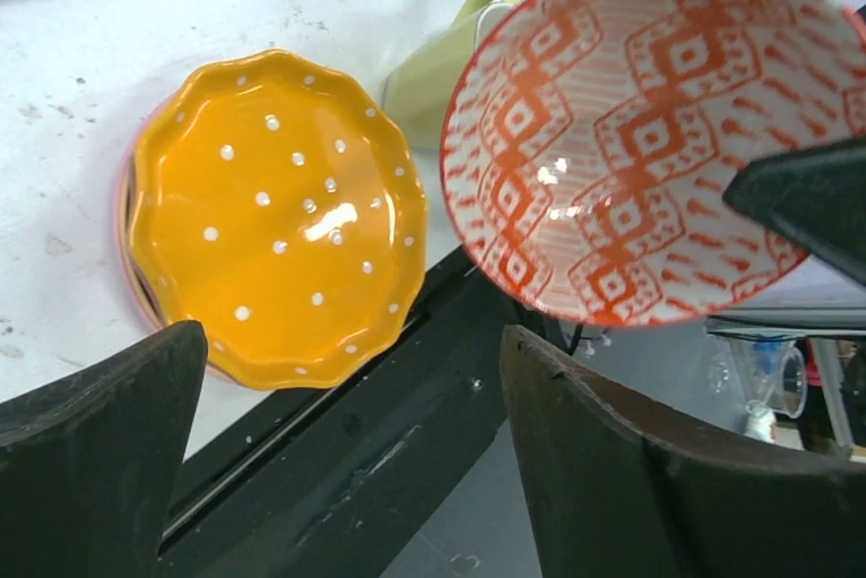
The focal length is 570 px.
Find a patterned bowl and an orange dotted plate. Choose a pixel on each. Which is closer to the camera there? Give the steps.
Patterned bowl: pixel (678, 65), depth ≈ 18.2 cm
Orange dotted plate: pixel (278, 221), depth ≈ 33.8 cm
Depths: 18.2 < 33.8
Answer: patterned bowl
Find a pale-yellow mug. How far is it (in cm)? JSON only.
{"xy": [421, 80], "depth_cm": 40.4}
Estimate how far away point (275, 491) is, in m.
0.380
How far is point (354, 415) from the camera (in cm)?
42.2
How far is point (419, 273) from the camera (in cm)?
38.6
